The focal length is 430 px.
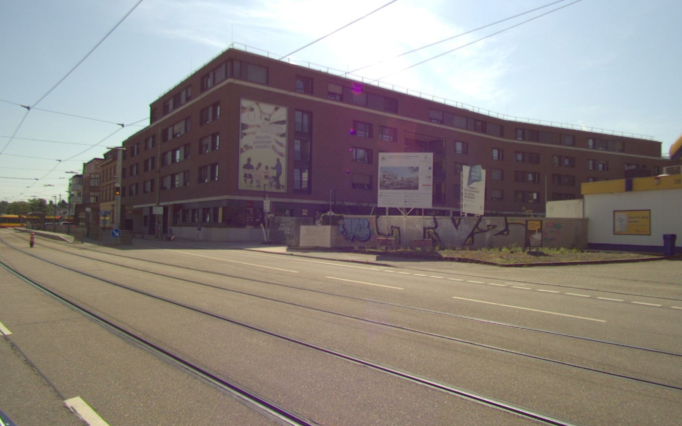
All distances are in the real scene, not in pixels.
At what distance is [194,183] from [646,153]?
75718 millimetres

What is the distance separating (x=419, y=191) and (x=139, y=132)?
58.8 m

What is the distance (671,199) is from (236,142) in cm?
3229

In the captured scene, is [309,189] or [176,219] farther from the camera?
[176,219]

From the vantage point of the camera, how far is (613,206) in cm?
2215

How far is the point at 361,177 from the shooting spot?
4799 centimetres

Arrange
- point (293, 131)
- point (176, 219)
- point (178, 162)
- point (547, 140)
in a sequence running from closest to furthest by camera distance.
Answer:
point (293, 131) → point (178, 162) → point (176, 219) → point (547, 140)

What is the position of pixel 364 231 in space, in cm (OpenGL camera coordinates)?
(136, -109, -2525)

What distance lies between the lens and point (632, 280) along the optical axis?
45.1 ft

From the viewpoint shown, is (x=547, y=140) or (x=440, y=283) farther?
(x=547, y=140)

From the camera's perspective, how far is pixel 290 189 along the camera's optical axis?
42.6 meters

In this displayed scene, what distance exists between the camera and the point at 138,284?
35.0 feet

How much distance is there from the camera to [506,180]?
63290 millimetres

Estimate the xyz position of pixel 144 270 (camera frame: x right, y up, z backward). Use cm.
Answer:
(-637, -183, -1384)

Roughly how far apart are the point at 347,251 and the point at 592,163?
2493 inches

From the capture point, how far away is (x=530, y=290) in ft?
37.3

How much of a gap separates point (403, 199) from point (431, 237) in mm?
2815

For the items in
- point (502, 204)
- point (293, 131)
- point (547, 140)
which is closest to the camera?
point (293, 131)

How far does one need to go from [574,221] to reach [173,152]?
1727 inches

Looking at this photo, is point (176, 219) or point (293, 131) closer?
point (293, 131)

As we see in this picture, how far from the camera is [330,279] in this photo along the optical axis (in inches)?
477

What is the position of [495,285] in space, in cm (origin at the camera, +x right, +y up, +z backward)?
(430, -197, -1196)

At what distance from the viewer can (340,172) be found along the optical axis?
46059 millimetres
